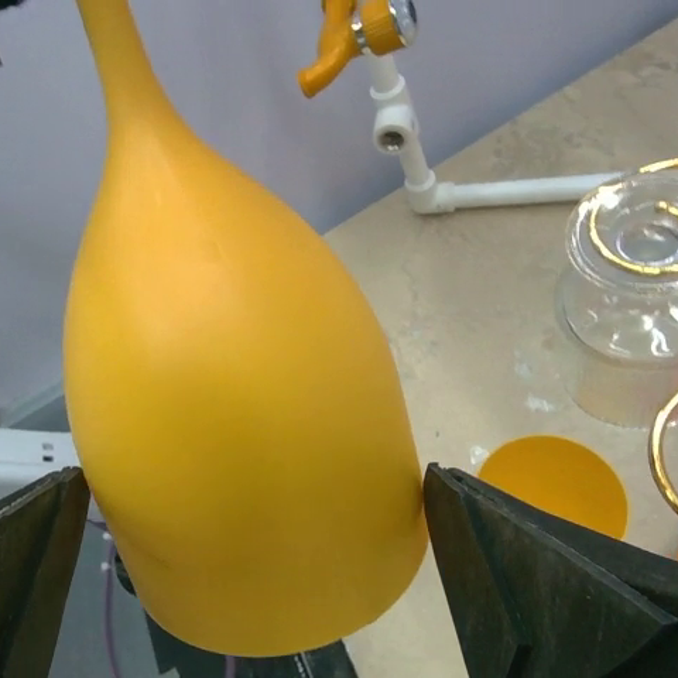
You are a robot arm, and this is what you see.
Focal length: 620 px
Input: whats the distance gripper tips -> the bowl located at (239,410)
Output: 41 mm.
